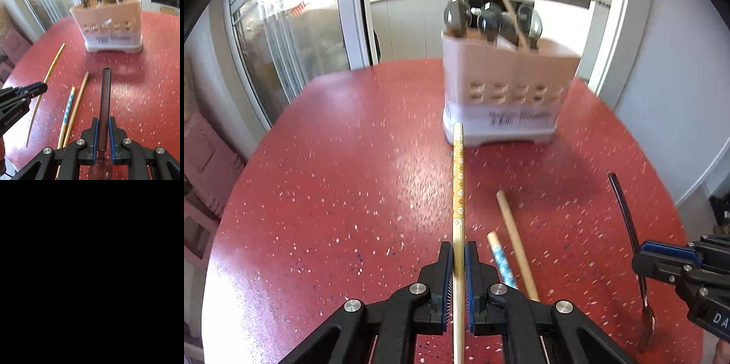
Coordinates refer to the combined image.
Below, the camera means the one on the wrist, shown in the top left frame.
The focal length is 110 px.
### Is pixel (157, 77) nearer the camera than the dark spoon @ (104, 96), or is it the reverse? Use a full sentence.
Checking pixel (157, 77) against the dark spoon @ (104, 96), the one with less depth is the dark spoon @ (104, 96).

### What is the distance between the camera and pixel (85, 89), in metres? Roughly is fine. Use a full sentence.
From where the picture was taken, pixel (85, 89) is about 0.23 metres away.

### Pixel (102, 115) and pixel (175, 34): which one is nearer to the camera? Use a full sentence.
Looking at pixel (102, 115) and pixel (175, 34), the camera sits closer to pixel (102, 115).

